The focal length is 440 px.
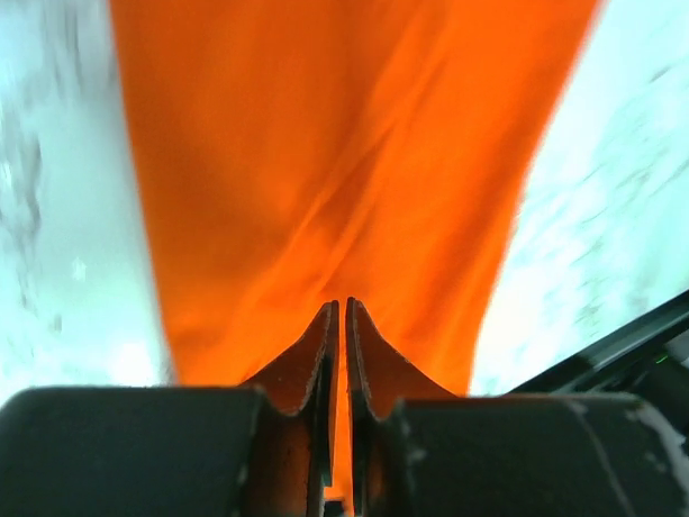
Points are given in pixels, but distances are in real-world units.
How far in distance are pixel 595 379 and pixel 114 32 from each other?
460 millimetres

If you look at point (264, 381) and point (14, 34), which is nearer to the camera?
point (264, 381)

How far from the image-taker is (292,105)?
15.6 cm

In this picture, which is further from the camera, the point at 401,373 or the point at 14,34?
the point at 14,34

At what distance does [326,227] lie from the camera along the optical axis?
189mm

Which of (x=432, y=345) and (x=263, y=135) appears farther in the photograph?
(x=432, y=345)

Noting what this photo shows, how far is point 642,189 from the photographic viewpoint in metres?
0.300

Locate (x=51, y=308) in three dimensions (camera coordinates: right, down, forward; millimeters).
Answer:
(-101, 17, 151)

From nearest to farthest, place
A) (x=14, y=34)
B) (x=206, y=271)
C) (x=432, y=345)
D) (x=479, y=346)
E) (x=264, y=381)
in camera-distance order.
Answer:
(x=264, y=381)
(x=14, y=34)
(x=206, y=271)
(x=432, y=345)
(x=479, y=346)

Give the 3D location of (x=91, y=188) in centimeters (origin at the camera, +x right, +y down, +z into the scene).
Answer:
(-8.0, -2.2, 13.9)

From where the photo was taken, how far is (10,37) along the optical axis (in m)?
0.113

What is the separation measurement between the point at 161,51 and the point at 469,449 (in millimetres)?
138

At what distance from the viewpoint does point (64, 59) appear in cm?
12.0

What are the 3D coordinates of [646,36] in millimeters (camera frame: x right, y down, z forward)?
(158, -116, 227)

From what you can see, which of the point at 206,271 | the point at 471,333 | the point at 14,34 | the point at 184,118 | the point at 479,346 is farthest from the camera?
the point at 479,346

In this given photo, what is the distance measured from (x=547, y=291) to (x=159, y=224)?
25.9 centimetres

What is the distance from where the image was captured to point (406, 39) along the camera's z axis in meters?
0.164

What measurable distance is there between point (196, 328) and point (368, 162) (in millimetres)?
99

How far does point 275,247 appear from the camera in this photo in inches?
7.08

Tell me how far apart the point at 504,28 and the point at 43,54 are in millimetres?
166

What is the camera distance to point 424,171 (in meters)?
0.198

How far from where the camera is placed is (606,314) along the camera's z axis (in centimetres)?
37.2

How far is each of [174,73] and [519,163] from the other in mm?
168
